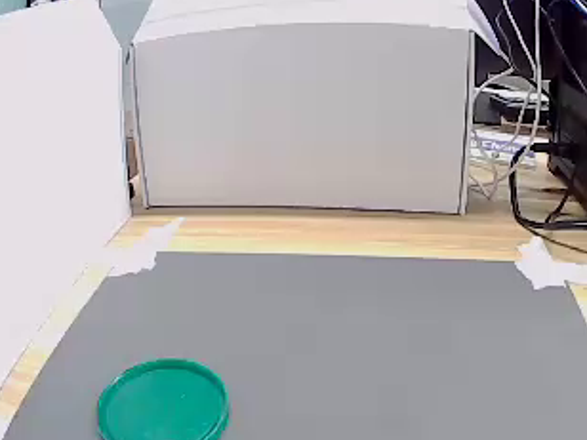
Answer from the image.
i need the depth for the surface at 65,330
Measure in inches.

14.9 inches

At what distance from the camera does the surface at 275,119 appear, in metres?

0.509 metres

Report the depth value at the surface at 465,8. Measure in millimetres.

447 millimetres

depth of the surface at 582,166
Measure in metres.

0.507 metres

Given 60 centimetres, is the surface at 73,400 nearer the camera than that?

yes

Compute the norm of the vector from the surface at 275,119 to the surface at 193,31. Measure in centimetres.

12.8 centimetres

